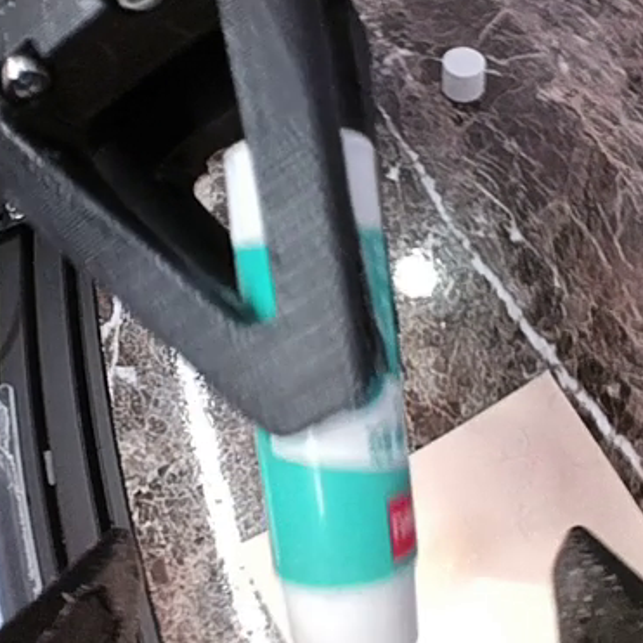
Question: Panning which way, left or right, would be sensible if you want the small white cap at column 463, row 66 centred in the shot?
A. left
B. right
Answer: B. right

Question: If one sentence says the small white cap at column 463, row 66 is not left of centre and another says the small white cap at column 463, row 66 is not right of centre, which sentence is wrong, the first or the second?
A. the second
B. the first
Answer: A. the second

